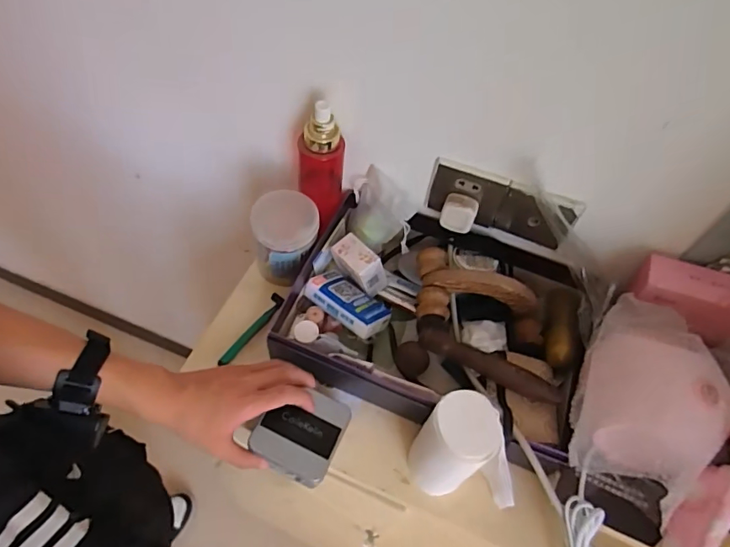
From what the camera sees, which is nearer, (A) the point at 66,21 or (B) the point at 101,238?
(A) the point at 66,21

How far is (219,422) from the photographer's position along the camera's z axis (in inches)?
19.06

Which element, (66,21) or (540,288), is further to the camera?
(66,21)

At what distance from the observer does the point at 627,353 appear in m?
0.499

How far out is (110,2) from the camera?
0.893 metres

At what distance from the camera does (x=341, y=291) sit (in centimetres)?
61.7

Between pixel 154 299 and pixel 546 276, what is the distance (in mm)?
1139

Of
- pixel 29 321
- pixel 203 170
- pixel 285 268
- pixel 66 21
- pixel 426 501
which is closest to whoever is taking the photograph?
pixel 29 321

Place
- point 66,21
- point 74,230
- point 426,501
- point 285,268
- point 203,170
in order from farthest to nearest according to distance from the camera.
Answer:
point 74,230 → point 203,170 → point 66,21 → point 285,268 → point 426,501

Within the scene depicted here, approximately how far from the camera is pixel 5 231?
1294mm

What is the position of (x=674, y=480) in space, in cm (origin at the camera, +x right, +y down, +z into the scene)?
(27.1, 18.2, 44.7)

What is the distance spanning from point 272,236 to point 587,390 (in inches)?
15.03

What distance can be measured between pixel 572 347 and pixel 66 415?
1.818 feet

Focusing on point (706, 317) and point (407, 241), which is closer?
point (706, 317)

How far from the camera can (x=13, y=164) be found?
118.7cm

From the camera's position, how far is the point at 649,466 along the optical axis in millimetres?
459

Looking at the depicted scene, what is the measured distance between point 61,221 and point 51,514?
112.1cm

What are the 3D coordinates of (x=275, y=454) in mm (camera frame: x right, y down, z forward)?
(-91, 183, 499)

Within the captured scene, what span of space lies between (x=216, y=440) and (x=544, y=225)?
0.441m

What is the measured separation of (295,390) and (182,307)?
3.372 ft

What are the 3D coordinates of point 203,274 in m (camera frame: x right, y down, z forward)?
(-0.448, 0.004, 1.359)

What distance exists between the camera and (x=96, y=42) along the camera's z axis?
37.97 inches

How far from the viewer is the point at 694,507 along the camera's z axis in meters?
0.462
